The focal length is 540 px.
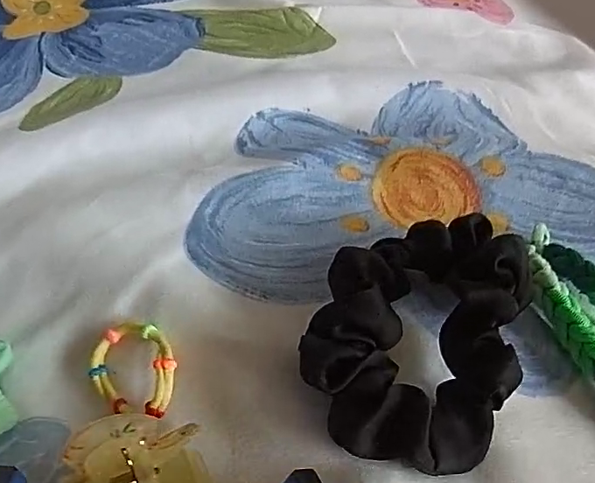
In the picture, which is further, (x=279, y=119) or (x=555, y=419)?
(x=279, y=119)

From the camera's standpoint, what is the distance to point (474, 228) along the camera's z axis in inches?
6.53

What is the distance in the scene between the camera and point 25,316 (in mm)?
167

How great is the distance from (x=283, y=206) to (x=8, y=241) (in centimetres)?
10.9

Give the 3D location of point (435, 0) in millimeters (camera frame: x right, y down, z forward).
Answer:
(109, -175, 359)

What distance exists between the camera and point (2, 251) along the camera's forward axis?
0.616ft

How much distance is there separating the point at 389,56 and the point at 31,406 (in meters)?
0.26

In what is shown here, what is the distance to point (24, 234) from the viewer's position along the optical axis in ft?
0.63

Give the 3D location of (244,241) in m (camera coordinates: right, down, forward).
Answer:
(-0.018, 0.000, 0.188)

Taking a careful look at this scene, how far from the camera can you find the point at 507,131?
0.809ft

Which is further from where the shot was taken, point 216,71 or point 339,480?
point 216,71

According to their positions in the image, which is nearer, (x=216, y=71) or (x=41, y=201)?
(x=41, y=201)

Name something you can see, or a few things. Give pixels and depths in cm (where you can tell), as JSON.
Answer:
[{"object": "black scrunchie", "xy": [414, 341], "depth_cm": 14.9}, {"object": "soft floral bedsheet", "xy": [51, 157], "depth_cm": 23.3}, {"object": "small multicoloured ring tie", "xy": [134, 364]}]

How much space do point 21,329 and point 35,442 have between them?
4.4cm

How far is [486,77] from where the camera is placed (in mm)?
289

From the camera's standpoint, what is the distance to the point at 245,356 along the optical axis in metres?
0.15

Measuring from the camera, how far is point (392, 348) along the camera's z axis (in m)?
0.14

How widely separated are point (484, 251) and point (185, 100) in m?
0.17
